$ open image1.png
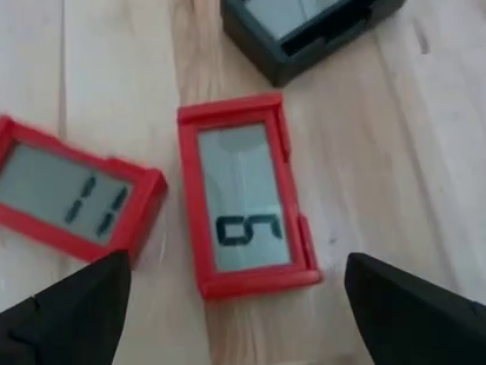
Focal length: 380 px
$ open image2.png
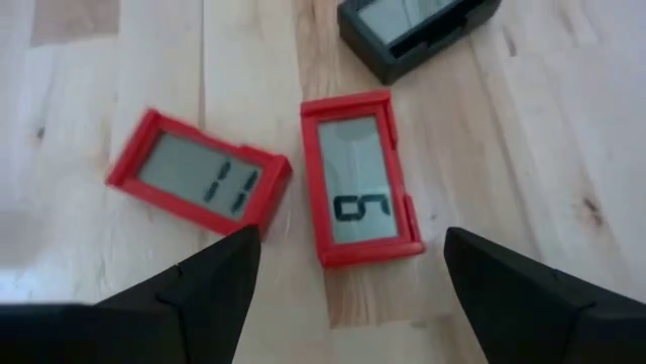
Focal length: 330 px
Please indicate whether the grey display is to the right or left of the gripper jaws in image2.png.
Left
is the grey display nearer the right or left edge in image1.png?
Left
